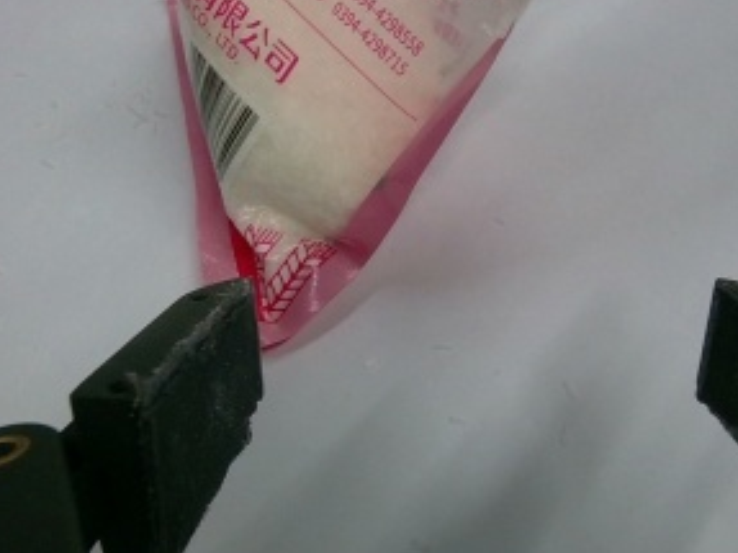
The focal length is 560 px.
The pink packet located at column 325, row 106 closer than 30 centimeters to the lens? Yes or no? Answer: Yes
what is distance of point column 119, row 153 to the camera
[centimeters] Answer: About 17.8 centimeters
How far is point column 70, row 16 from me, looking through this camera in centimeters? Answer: About 21.6 centimeters
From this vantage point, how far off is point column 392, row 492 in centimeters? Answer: About 12.4 centimeters
